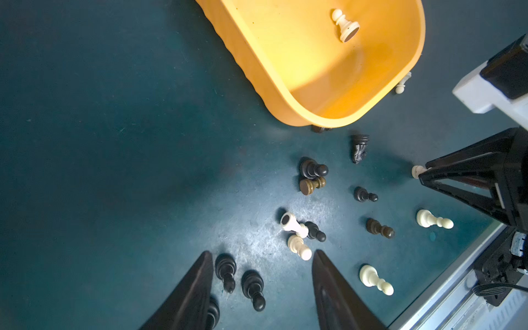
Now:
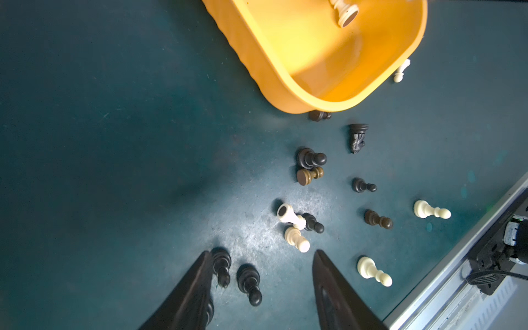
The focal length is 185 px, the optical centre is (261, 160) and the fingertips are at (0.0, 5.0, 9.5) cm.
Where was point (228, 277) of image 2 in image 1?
[234, 283]
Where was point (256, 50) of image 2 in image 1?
[259, 68]
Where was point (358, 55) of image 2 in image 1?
[359, 68]
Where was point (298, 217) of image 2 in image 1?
[301, 226]
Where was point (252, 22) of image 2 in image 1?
[255, 43]
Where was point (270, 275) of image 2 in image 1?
[274, 281]
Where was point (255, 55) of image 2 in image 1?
[258, 73]
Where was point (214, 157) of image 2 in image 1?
[221, 168]
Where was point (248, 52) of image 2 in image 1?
[252, 69]
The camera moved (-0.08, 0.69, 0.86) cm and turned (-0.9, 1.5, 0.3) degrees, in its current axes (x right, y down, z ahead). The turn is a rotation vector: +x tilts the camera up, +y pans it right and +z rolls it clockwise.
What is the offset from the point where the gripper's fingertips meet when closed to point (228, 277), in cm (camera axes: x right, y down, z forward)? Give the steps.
In image 1: (234, 283)
Lens distortion: small
Corrected for the turn = (234, 283) rotated by (0.9, -1.5, -0.3) degrees = (230, 279)
Parallax in x = 230 − 228 = 2 px, too small to triangulate
Depth ≈ 13.9 cm
Right of the camera ≈ -2.5 cm
Down from the camera ≈ 8.2 cm
Offset = (right, down, depth) − fingertips = (-2.5, 8.2, 13.9) − (0.0, 5.0, 9.5) = (-2.5, 3.2, 4.4) cm
Between the fingers? no
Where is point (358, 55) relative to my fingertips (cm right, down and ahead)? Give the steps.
In image 1: (359, 68)
Lens distortion: small
Corrected for the turn = (359, 68) rotated by (0.9, -1.5, -0.3) degrees = (353, 65)
Parallax in y = 65 − 55 = 10 px
Pixels from centre = 65 − 160 = -95 px
Depth = (focal length × move down − pixels from centre × move ahead) ÷ parallax = (185 × 0.69 − (-95) × 0.86) ÷ 10 = (127.65 − (-81.7)) ÷ 10 = 209.35 ÷ 10 = 20.9 cm
Right of the camera ≈ 10.9 cm
Down from the camera ≈ -11.1 cm
Offset = (right, down, depth) − fingertips = (10.9, -11.1, 20.9) − (0.0, 5.0, 9.5) = (10.9, -16.1, 11.4) cm
Between the fingers? no
